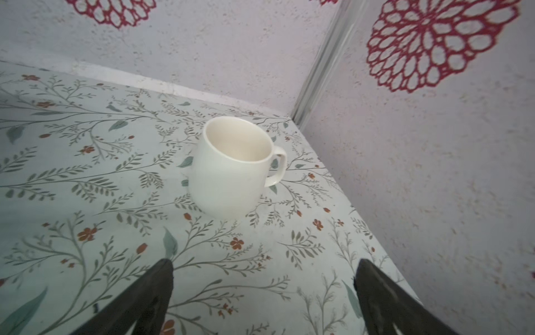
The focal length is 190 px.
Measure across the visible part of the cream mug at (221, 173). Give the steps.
Real span ~ 11.3 cm
Opposite edges: (195, 202), (263, 130)
Span in the image = sqrt((263 - 195)**2 + (202 - 130)**2) = 99 px
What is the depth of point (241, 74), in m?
0.463
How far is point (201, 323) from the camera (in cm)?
15.3
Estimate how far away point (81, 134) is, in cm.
24.3
